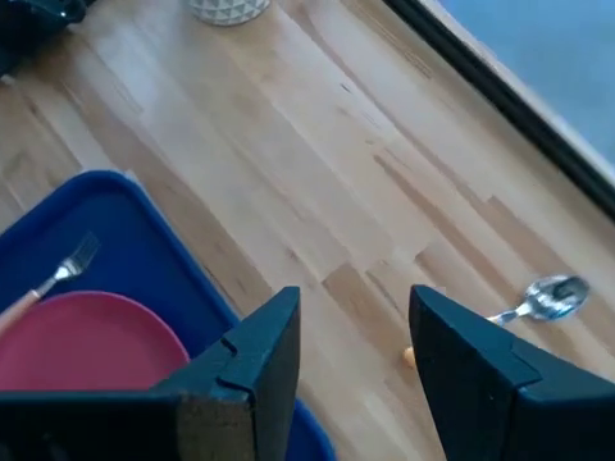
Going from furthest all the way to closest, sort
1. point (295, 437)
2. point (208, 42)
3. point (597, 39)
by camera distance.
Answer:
point (597, 39) → point (208, 42) → point (295, 437)

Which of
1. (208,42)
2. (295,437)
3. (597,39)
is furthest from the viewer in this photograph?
(597,39)

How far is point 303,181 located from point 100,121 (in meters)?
0.267

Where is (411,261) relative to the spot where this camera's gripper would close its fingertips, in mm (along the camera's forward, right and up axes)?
(335, 99, -15)

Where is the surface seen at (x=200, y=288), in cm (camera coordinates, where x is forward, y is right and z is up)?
(45.5, -11.6, -6.3)

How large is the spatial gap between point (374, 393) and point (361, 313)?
8.3cm

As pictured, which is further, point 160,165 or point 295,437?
point 160,165

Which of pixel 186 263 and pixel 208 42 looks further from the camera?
pixel 208 42

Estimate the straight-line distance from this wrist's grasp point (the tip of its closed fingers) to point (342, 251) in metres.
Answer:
0.347

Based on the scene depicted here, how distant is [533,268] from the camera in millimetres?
426

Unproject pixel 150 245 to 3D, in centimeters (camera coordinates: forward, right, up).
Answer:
(48.0, -17.9, -1.7)

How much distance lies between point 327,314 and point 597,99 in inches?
52.75

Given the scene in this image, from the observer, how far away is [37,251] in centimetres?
49.4

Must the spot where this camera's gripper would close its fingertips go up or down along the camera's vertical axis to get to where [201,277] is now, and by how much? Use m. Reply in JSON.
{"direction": "down", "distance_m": 0.031}

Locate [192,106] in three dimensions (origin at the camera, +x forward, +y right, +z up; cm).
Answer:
(50.8, -13.9, 15.0)

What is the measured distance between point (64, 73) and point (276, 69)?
0.904ft

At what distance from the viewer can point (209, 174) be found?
0.489 meters

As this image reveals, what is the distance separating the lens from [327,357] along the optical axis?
43.7 centimetres

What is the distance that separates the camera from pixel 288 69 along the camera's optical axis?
0.501 metres

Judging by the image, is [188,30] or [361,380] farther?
[188,30]

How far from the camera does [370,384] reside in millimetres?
427

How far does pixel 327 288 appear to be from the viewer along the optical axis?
0.449m

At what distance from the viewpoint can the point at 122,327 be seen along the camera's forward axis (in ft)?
1.494

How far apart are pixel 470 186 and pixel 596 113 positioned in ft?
3.805

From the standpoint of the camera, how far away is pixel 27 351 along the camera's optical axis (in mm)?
459

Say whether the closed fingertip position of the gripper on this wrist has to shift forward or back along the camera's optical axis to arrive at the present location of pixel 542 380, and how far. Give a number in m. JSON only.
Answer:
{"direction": "back", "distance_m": 0.049}

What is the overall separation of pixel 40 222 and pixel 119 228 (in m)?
0.094
